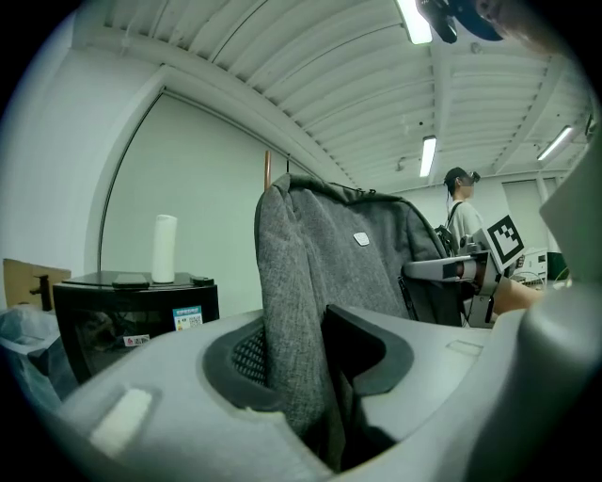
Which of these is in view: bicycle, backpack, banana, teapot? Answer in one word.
Backpack
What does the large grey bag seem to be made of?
It seems to be made of woven fabric.
Compute the depth of the spot at pixel <267, 172> in camera coordinates. Report lengths in cm. Return JSON.
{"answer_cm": 69.5}
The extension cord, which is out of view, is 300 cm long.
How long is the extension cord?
300 cm
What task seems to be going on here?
The gripper seems to be handling a grey backpack.
